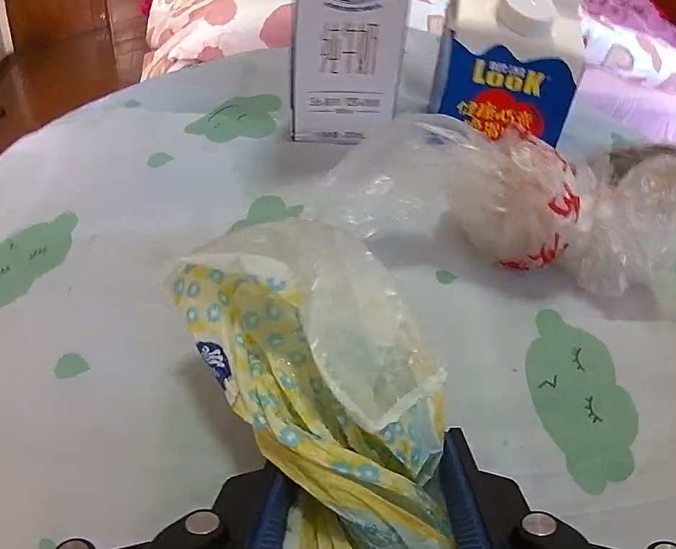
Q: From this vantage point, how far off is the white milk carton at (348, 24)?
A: 0.19 m
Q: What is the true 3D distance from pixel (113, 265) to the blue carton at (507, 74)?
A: 0.21 m
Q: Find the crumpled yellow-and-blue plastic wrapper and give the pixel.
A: (312, 348)
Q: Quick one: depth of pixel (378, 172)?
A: 0.17 m
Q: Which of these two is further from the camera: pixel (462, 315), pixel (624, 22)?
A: pixel (624, 22)
